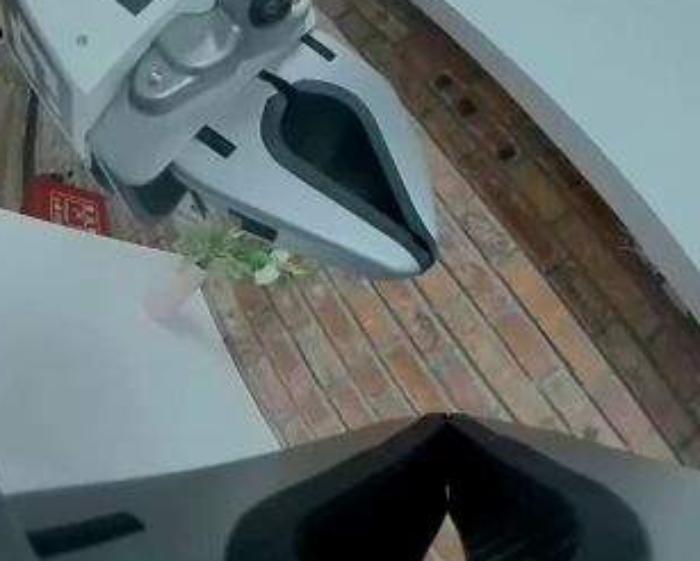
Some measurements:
Would the spot at pixel (151,309) be farther from the viewpoint than the spot at pixel (609,420)?
Answer: Yes.
Would the spot at pixel (516,210) be farther from the viewpoint than the spot at pixel (418,69)?
Answer: No.
Would the spot at pixel (676,55) be farther from the viewpoint than the spot at pixel (158,71)?
Answer: Yes.
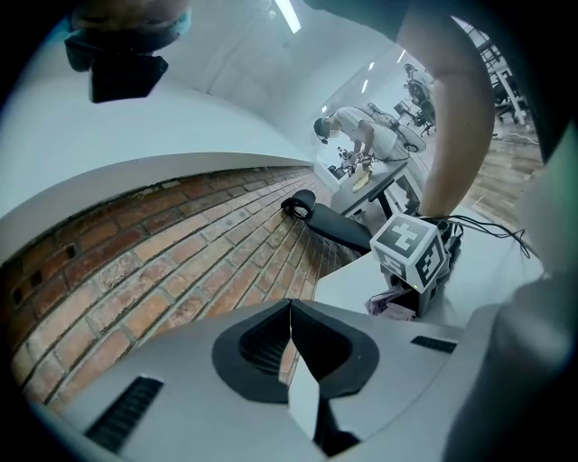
Would the spot at pixel (389,163) be farther from the viewpoint than the spot at pixel (193,217)?
Answer: Yes.
Would the spot at pixel (272,287) be farther from the viewpoint than the spot at pixel (292,187)?
Answer: No.
Would the spot at pixel (329,196) be farther from the viewpoint than the spot at pixel (297,188)?
Answer: Yes.
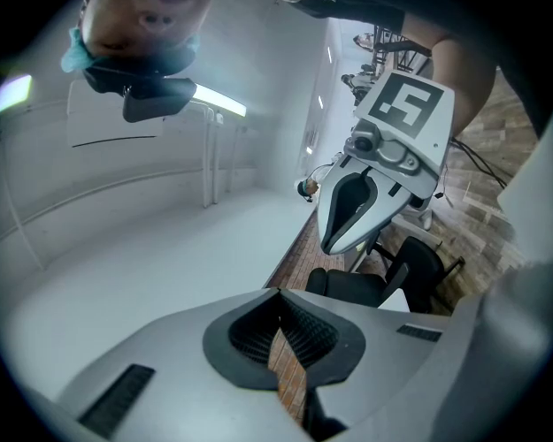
Would the spot at pixel (292,156) be farther from the viewpoint than the spot at pixel (249,131)?
Answer: Yes.
Would the spot at pixel (294,157) be farther from the viewpoint than the spot at pixel (249,262)?
Answer: Yes.
Would the spot at pixel (229,203) be farther from the viewpoint than the spot at pixel (271,166)?
Answer: No.
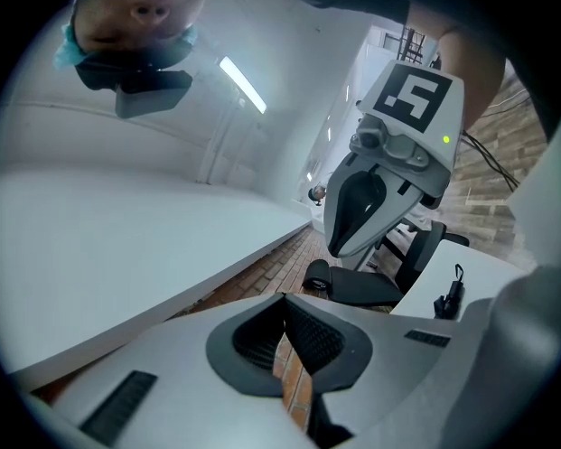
Would the spot at pixel (403,250) be farther from the viewpoint than the spot at pixel (390,154)?
Answer: Yes.
Would the spot at pixel (233,264) be farther from the viewpoint than the spot at pixel (176,184)?
Answer: No.
Would the spot at pixel (215,236) be farther from the viewpoint than the spot at pixel (402,182)?
Answer: Yes.
